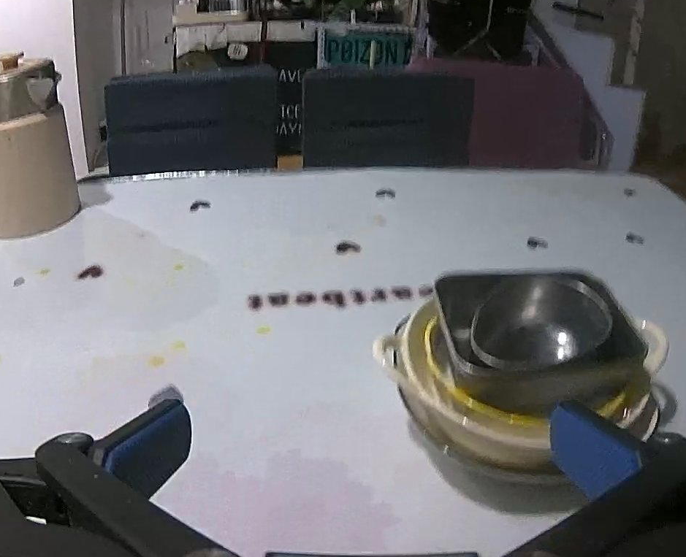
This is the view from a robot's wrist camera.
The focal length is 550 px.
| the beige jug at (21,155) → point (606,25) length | 2444 mm. |
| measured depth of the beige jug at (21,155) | 592 mm. |
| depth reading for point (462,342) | 331 mm. |
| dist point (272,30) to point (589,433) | 2298 mm. |
